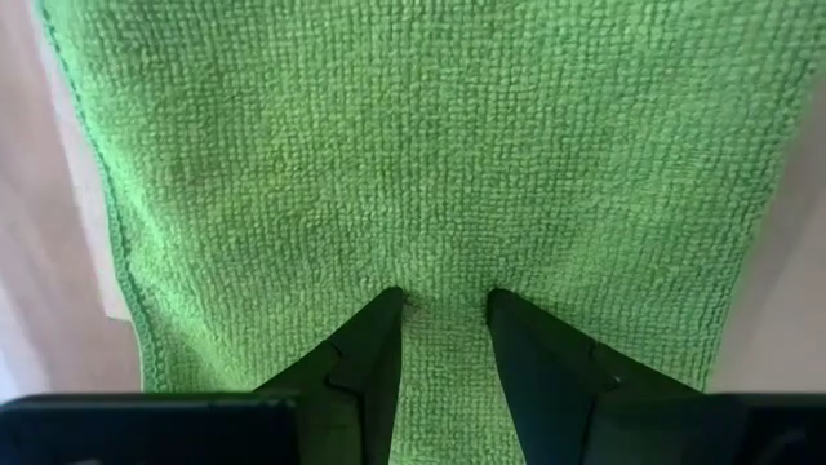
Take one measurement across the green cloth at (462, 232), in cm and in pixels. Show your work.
Actual size ≈ 14.6 cm
Edge pixels: (111, 232), (753, 232)
Size in the image = 753 − 111 = 642 px
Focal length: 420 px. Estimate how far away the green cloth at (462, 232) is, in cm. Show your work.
Depth = focal length × actual size / size in the image = 420 × 14.6 / 642 = 9.6 cm
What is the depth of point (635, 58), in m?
0.078
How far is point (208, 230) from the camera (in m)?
0.098
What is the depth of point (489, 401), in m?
0.114
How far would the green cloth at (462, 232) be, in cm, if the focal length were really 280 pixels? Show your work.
Depth = focal length × actual size / size in the image = 280 × 14.6 / 642 = 6.4 cm
